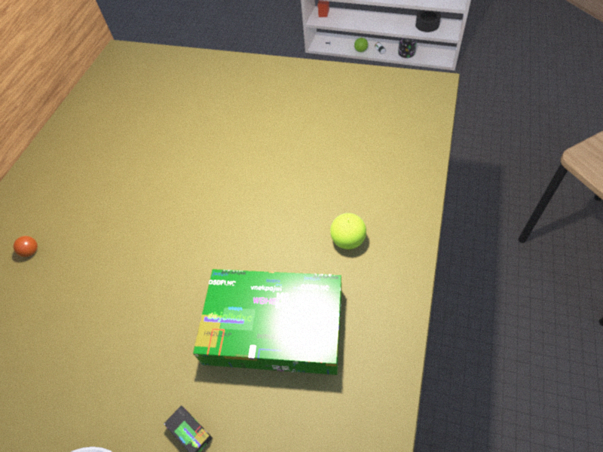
The distance separating the spot at column 232, row 161 and the ball at column 25, row 246 is roughly 18.0 inches.
In camera coordinates, the ball at column 25, row 246 has a depth of 36.8 inches.
The camera sees the box at column 270, row 322 at a depth of 30.5 inches.
Looking through the camera, the spot at column 232, row 161 is about 42.0 inches away.
In camera coordinates, the spot at column 332, row 236 has a depth of 34.8 inches.
Looking at the spot at column 179, row 54 and the spot at column 423, row 277, what sits nearer the lens is the spot at column 423, row 277.
Relative to the camera, the spot at column 51, row 441 sits at a depth of 29.7 inches.
The distance from the camera to the spot at column 318, row 270 is 35.1 inches.
